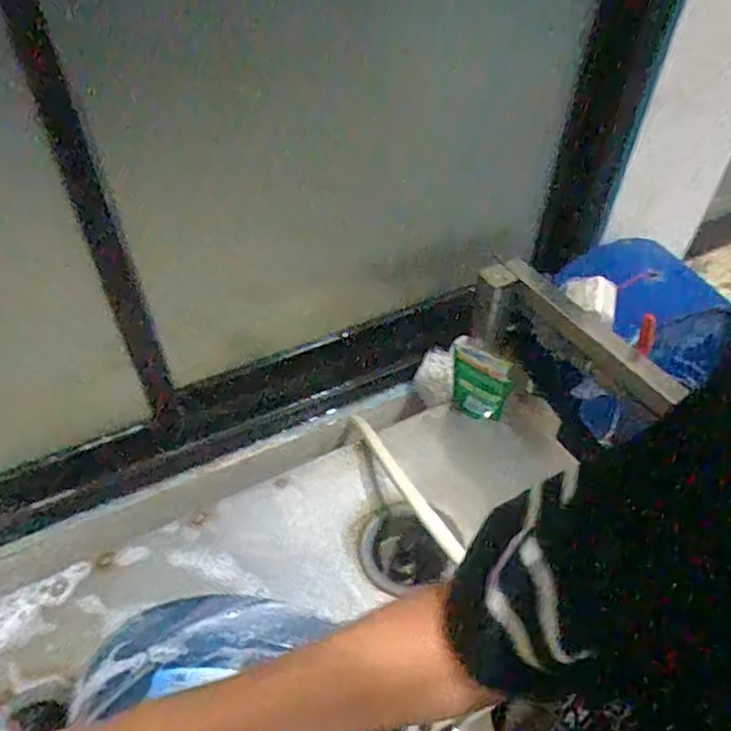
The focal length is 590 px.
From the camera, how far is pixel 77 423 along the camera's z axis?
77.4 centimetres

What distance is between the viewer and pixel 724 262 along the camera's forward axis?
56.48 inches

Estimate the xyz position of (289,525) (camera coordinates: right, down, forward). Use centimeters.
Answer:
(-9.7, 20.5, 75.9)

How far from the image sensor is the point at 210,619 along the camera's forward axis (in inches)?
16.84

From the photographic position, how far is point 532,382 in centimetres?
83.1

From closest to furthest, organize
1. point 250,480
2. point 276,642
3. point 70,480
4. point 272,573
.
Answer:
point 276,642
point 272,573
point 70,480
point 250,480

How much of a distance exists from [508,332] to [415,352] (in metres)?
0.145

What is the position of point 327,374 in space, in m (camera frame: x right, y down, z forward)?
(-0.057, 0.014, 0.904)

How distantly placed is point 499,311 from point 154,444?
514 mm

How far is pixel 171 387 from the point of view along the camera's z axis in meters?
0.789

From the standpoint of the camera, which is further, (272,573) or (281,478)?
(281,478)

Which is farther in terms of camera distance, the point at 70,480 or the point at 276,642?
the point at 70,480

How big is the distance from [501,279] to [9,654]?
74.6cm

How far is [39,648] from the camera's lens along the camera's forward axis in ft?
2.199

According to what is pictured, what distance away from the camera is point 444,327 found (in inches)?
36.05

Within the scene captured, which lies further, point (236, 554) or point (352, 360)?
point (352, 360)

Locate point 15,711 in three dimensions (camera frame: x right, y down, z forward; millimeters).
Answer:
(-359, 355, 610)

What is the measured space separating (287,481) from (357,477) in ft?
0.311

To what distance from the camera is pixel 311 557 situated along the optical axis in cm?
73.1

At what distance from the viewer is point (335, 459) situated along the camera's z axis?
831 mm

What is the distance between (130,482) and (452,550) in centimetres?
45.8

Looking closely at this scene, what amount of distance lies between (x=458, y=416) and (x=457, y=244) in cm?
24.9

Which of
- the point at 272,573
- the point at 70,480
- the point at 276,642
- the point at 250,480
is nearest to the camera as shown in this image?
the point at 276,642
